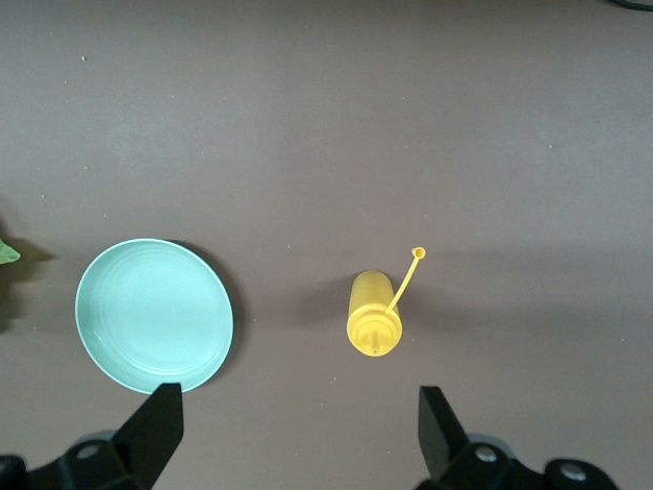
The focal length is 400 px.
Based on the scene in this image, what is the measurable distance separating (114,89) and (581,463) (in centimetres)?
54.6

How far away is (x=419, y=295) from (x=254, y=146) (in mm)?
262

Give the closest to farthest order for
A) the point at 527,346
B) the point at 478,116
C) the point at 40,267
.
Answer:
1. the point at 478,116
2. the point at 527,346
3. the point at 40,267

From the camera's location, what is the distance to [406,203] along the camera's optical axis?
0.466m

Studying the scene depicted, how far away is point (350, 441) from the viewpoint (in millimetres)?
519

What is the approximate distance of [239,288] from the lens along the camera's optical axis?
19.64 inches

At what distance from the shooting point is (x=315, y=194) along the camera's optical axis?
473 millimetres

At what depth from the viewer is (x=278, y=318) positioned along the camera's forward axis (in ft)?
1.643

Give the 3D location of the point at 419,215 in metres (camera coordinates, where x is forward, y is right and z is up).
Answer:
(0.467, 0.107, 0.034)

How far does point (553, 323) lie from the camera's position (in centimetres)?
47.2

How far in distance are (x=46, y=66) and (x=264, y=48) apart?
26.3 centimetres

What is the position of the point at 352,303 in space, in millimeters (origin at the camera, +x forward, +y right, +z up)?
(386, 25, -56)

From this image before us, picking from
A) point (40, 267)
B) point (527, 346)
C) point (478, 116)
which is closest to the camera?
point (478, 116)

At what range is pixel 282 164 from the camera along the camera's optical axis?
47.1cm

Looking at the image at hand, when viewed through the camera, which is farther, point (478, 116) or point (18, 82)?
point (18, 82)

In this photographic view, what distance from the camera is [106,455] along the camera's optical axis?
0.106 meters

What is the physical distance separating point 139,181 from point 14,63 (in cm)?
20.1

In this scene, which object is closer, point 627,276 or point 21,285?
point 627,276

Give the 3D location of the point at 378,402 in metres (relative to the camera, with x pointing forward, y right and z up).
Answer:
(0.507, 0.066, -0.200)

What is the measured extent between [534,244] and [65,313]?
593mm

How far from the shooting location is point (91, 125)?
0.484m

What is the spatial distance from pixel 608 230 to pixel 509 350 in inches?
6.99

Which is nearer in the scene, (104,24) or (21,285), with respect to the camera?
(104,24)
